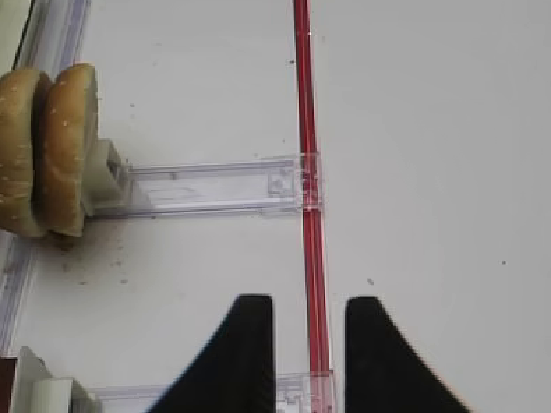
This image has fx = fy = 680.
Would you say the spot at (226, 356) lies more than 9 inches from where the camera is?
No.
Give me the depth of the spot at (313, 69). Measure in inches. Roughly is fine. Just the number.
17
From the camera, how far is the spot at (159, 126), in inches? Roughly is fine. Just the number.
17
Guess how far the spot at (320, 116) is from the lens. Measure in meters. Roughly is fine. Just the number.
0.42
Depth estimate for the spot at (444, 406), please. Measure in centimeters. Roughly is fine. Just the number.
8
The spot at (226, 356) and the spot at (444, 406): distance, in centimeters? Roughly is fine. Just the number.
3
